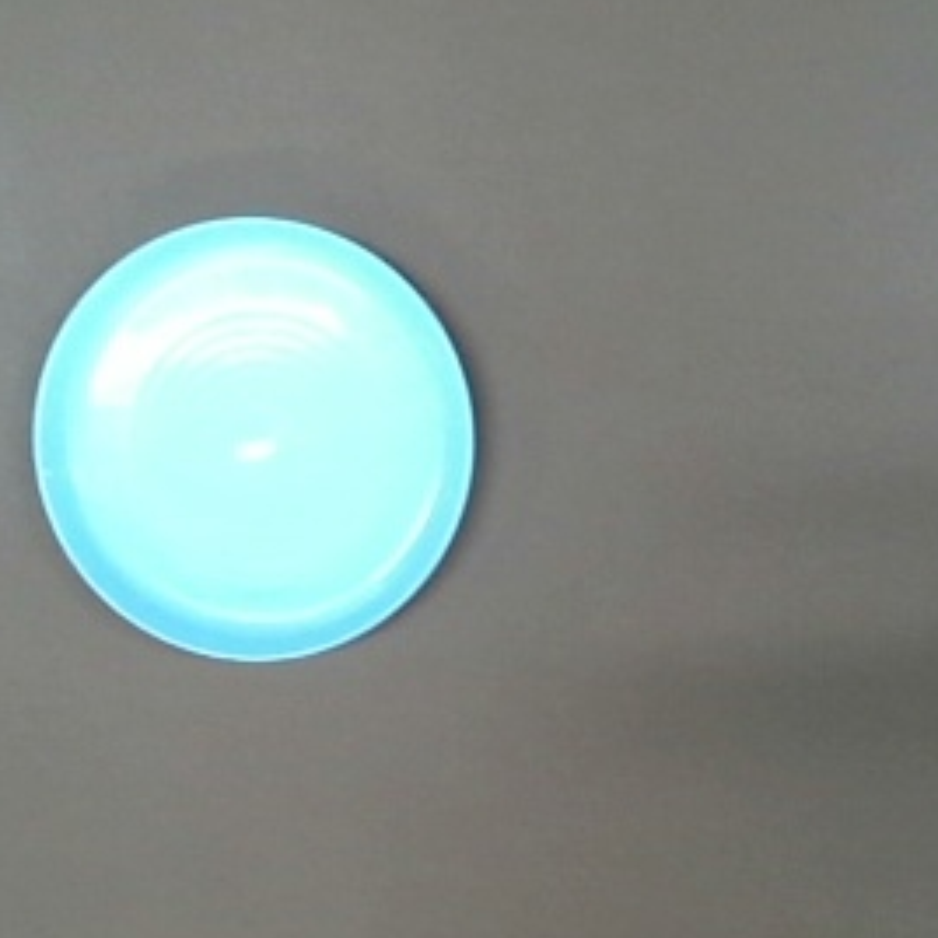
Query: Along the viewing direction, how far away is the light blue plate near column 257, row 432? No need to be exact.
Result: 0.58 metres
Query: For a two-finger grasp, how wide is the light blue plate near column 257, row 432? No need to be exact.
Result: 0.19 metres
